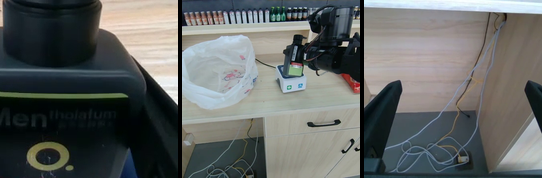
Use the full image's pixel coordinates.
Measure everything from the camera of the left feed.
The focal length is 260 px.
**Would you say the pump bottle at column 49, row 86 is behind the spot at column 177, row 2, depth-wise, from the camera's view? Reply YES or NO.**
NO

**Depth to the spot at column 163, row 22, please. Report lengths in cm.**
~30.0 centimetres

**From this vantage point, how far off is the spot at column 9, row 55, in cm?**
~8.5 centimetres

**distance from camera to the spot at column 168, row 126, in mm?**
~94 millimetres

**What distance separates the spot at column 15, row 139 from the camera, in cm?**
~8.8 centimetres

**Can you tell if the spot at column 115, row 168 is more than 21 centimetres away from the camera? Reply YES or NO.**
NO

